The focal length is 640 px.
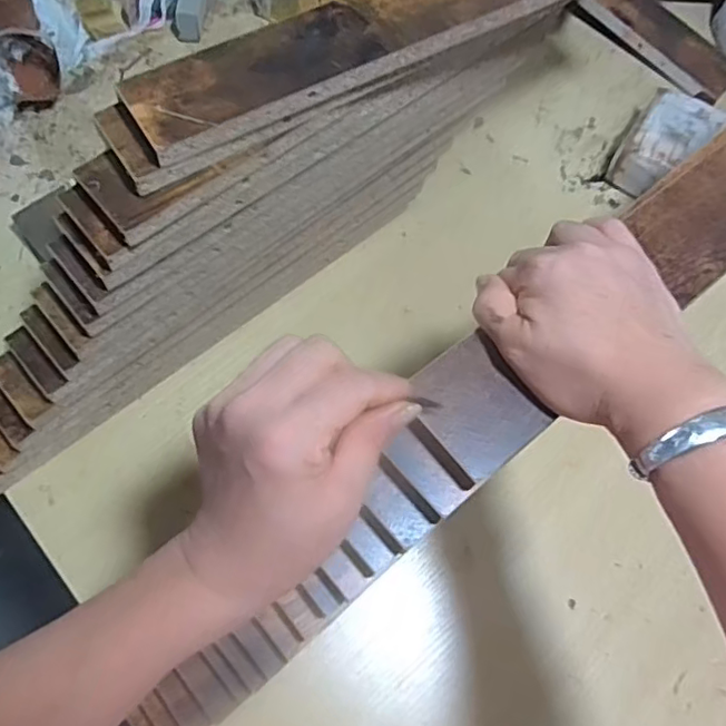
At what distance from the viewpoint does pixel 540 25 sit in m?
0.556

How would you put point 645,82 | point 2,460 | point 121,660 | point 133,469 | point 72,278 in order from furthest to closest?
point 645,82 > point 133,469 > point 2,460 > point 72,278 > point 121,660

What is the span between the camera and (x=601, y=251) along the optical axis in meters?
0.329

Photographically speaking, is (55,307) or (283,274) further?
(283,274)

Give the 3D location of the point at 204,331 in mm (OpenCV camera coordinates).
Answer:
(-134, -27, 538)

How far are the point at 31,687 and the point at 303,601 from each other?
0.147 meters

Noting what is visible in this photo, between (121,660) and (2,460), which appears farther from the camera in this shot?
(2,460)

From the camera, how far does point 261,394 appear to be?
0.269 m

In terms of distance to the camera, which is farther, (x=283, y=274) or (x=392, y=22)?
(x=283, y=274)

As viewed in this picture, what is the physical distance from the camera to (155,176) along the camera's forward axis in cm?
38.0

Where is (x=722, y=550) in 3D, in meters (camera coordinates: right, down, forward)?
(0.133, 0.070, 0.246)

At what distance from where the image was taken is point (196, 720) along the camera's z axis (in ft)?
1.363

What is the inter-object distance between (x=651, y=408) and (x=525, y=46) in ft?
1.345

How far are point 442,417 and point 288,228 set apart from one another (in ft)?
0.846

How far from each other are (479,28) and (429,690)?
0.477 meters

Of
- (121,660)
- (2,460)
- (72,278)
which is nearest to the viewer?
(121,660)

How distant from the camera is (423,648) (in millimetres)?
492

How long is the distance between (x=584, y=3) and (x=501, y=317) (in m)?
0.618

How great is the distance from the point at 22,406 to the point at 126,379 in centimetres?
7.9

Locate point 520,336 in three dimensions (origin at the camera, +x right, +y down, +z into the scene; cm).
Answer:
(7.5, -1.3, 31.2)

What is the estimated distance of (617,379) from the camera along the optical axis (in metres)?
0.293

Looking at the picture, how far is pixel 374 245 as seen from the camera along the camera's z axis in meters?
0.632

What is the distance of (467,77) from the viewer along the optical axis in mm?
535
